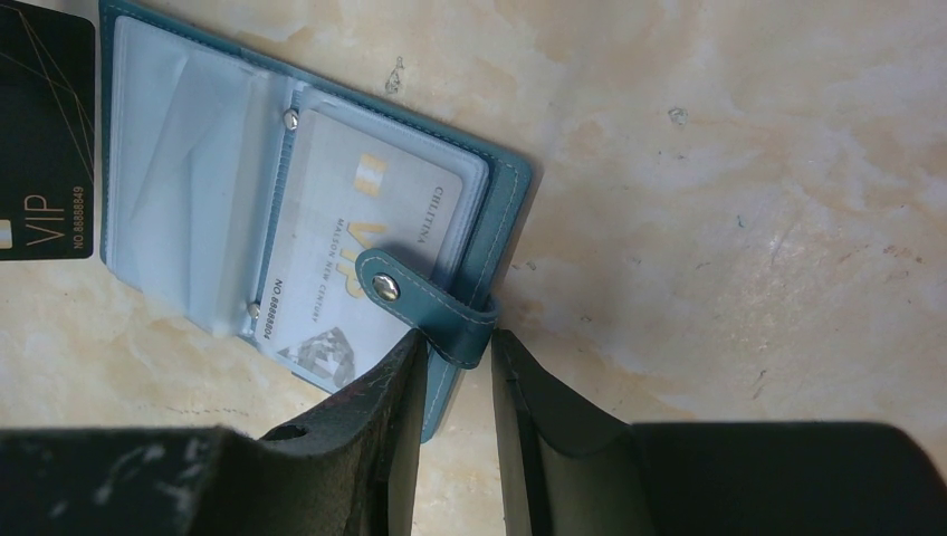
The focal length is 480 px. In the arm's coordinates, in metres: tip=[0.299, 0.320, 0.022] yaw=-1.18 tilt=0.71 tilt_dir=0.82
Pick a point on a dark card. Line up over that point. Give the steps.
Dark card: at (47, 38)
Spot straight below the gripper: (461, 337)
Error right in the image ≈ -0.135 m
Error up in the image ≈ 0.090 m
Image right, in the arm's axes = (cos(yaw), sin(yaw)) = (cos(-1.18), sin(-1.18)) = (0.381, -0.925)
Image up, in the arm's axes = (-sin(yaw), cos(yaw)) = (0.925, 0.381)
Move = error right × image right + error up × image up = -0.135 × (0.381, -0.925) + 0.090 × (0.925, 0.381) = (0.032, 0.159) m
New position = tip + move = (0.299, 0.320) + (0.032, 0.159) = (0.331, 0.479) m
Distance to move = √(0.032² + 0.159²) = 0.162 m
Lined up already (within 0.02 m)? 0.162 ≥ 0.02, so no
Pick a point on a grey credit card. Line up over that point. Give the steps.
Grey credit card: at (370, 198)
Spot straight below the gripper: (461, 337)
Error right in the image ≈ -0.026 m
Error up in the image ≈ 0.042 m
Image right, in the arm's axes = (cos(yaw), sin(yaw)) = (cos(-1.18), sin(-1.18)) = (0.381, -0.925)
Image up, in the arm's axes = (-sin(yaw), cos(yaw)) = (0.925, 0.381)
Move = error right × image right + error up × image up = -0.026 × (0.381, -0.925) + 0.042 × (0.925, 0.381) = (0.029, 0.040) m
New position = tip + move = (0.299, 0.320) + (0.029, 0.040) = (0.328, 0.360) m
Distance to move = √(0.029² + 0.040²) = 0.049 m
Lined up already (within 0.02 m)? 0.049 ≥ 0.02, so no
